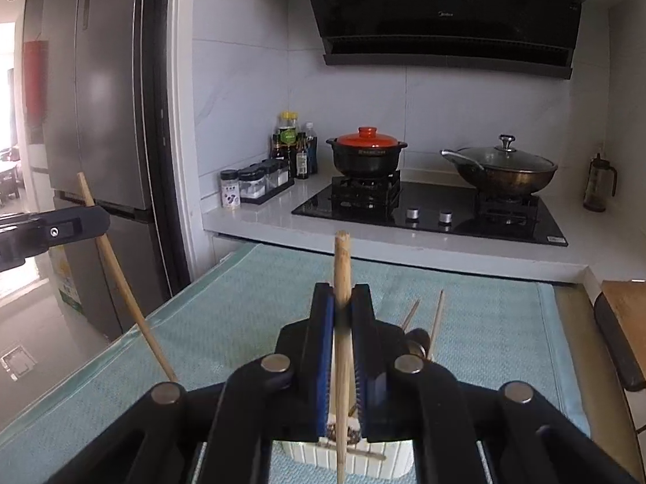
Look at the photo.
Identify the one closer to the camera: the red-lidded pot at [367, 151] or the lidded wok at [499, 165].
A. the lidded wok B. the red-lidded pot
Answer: A.
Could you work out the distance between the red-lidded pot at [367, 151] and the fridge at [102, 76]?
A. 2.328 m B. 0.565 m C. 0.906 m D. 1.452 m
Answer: C.
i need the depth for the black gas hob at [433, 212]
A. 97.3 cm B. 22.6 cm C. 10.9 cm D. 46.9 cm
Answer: A.
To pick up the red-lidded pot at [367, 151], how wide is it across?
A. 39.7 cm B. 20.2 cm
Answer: B.
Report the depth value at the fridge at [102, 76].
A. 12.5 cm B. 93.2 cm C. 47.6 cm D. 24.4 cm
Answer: B.
